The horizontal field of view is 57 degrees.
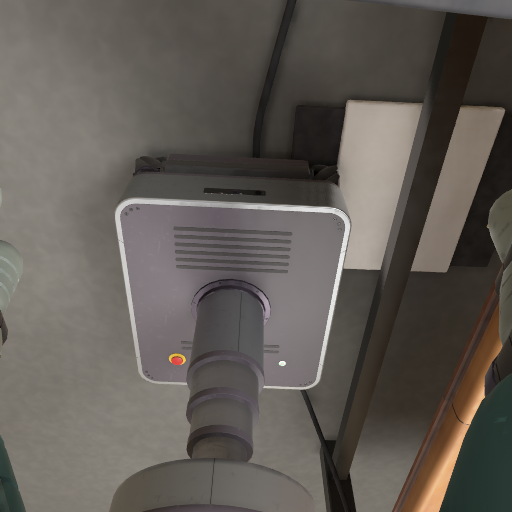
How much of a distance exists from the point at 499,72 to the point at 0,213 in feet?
4.569

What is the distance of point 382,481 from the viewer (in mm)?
2244

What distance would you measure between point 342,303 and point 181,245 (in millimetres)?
696

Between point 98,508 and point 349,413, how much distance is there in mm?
1539

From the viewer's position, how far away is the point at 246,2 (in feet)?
3.452

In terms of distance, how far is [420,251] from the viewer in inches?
56.18

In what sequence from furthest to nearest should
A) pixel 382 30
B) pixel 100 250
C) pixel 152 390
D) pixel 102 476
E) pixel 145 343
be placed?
pixel 102 476
pixel 152 390
pixel 100 250
pixel 145 343
pixel 382 30

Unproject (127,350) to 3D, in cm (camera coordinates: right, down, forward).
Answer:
(-46.7, 34.4, 171.1)

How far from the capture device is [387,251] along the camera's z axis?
1284 millimetres

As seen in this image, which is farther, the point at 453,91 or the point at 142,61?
the point at 142,61

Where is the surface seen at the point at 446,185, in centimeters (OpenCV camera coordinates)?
(52.5, -19.4, 129.6)

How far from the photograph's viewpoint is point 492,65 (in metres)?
1.132

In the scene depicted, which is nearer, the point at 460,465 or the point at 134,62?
the point at 460,465

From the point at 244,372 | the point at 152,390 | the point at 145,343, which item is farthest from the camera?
the point at 152,390

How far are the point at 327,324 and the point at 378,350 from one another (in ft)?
0.998

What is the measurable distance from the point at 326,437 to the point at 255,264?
1.225m

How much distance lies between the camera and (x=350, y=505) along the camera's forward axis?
1.812 m

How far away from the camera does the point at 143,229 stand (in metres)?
1.069

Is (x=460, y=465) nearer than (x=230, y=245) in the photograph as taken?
Yes

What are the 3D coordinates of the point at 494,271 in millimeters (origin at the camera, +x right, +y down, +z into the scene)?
(761, 49, 1500)

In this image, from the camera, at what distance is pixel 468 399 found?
0.706 meters

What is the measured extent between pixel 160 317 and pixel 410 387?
3.616 ft

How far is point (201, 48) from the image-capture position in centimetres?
110.8
